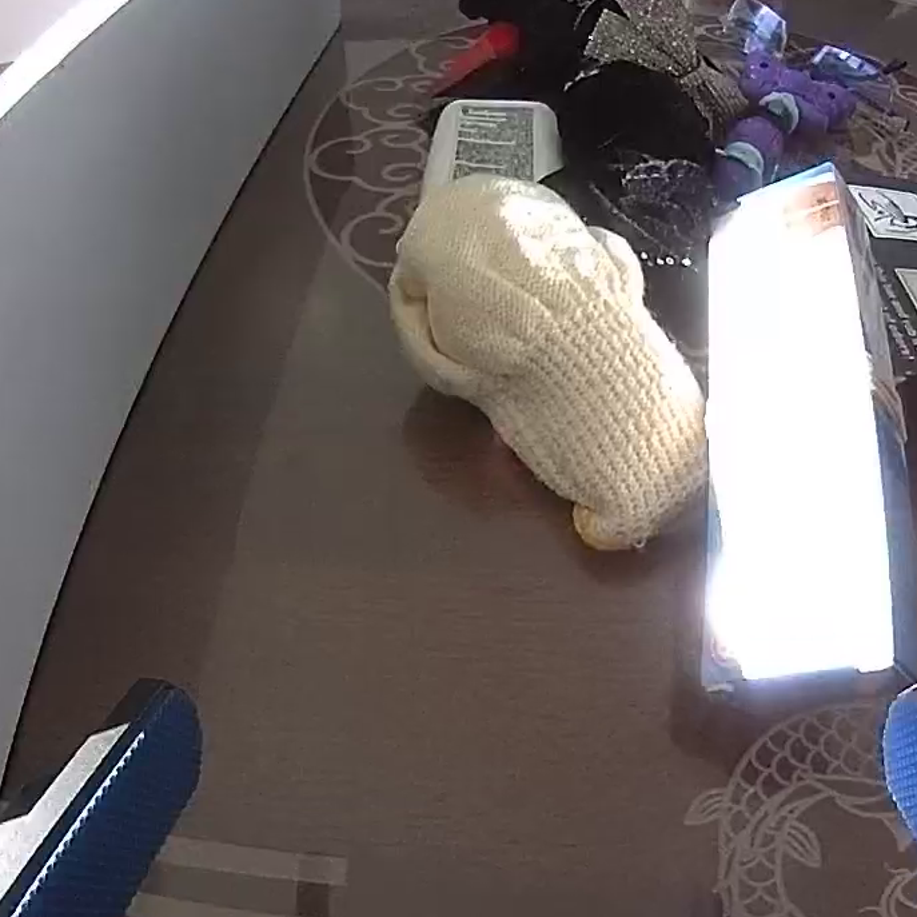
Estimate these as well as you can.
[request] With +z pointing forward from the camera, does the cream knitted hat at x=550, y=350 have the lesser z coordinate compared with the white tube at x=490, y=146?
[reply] yes
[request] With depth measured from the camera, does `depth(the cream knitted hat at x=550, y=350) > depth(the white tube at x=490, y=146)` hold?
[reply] no
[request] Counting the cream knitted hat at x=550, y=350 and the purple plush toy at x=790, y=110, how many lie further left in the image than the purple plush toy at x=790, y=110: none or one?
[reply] one
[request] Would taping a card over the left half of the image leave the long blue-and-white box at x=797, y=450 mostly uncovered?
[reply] yes
